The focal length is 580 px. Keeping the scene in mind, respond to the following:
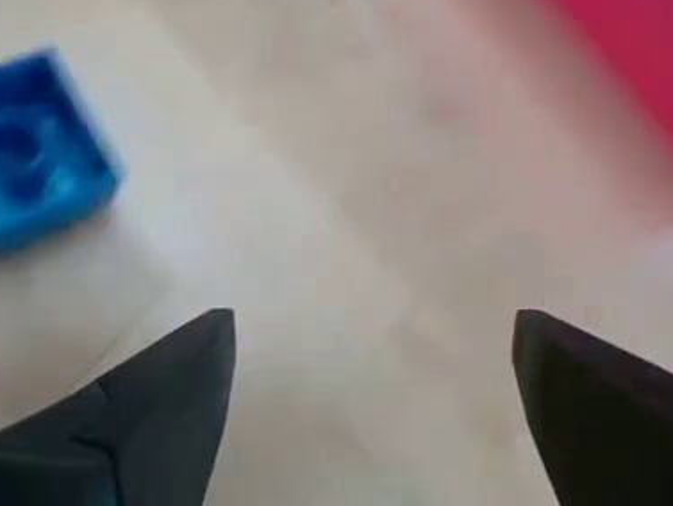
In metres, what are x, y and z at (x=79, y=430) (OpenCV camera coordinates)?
(-0.028, 0.019, 0.063)

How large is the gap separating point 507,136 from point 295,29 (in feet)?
0.265

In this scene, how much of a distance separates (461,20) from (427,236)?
0.082m

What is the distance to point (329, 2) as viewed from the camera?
0.593ft

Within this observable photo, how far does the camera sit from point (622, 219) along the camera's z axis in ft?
0.700

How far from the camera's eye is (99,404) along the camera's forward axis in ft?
0.225

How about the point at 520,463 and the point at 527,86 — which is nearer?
the point at 520,463

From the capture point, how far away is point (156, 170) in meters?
0.148

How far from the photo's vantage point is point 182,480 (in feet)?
0.266

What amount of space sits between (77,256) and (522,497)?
13.9cm

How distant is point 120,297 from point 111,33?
70mm

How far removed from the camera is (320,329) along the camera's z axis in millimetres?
158

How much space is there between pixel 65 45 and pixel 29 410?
0.089 meters

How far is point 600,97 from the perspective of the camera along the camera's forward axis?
223mm

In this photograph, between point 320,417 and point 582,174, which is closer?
point 320,417

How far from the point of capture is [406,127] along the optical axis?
18.3cm

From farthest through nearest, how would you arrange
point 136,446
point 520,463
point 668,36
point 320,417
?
point 668,36 > point 520,463 > point 320,417 > point 136,446

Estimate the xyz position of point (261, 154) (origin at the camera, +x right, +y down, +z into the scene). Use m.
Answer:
(-0.021, -0.027, 0.161)

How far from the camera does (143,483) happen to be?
2.65 inches

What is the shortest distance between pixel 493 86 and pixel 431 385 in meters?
0.105

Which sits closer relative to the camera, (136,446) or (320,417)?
(136,446)

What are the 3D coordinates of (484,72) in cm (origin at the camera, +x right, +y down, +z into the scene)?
(5.1, -6.3, 20.1)

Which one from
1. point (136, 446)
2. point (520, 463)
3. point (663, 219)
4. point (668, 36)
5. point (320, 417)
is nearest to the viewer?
point (136, 446)
